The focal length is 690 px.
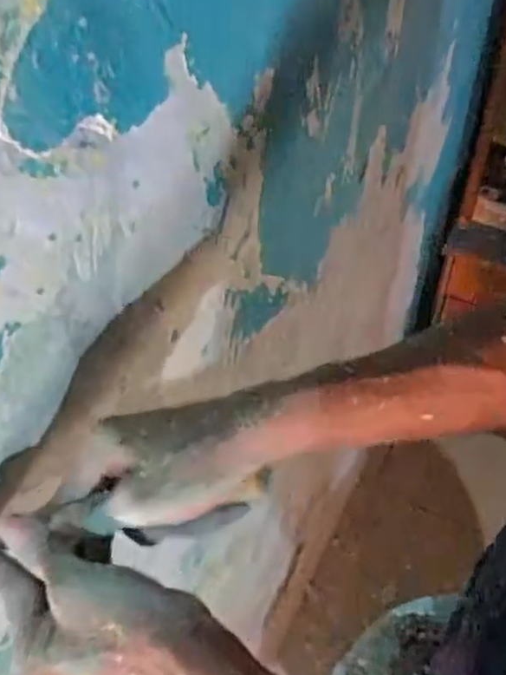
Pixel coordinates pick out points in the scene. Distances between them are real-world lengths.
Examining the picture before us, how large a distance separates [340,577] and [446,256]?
0.975 m

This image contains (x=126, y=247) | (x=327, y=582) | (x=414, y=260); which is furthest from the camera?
(x=327, y=582)

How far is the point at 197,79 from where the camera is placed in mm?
431

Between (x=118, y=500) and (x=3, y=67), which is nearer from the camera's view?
(x=3, y=67)

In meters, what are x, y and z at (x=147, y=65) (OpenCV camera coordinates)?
(-0.057, -0.151, 0.383)

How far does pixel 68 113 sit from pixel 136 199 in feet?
0.312

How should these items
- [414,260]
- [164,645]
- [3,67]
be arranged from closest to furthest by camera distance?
[3,67], [164,645], [414,260]

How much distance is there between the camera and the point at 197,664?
34.4cm

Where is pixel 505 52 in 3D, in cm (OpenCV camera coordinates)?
(49.7, -55.9, 127.3)

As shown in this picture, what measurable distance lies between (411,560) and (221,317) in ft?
5.243

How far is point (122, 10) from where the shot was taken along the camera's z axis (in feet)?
1.138

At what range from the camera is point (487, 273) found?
1649 mm

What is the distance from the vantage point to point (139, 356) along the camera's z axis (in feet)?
1.695

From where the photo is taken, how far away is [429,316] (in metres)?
1.727

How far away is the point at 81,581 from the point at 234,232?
322 mm

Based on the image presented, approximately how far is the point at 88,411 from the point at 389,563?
1705 mm

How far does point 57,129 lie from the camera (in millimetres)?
337

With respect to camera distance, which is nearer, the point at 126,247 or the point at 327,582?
the point at 126,247

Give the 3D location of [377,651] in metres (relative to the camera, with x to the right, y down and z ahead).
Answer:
(0.238, 0.584, 1.286)

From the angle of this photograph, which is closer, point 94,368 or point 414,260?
point 94,368

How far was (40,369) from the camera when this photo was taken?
0.414 metres

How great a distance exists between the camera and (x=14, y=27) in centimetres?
29.3
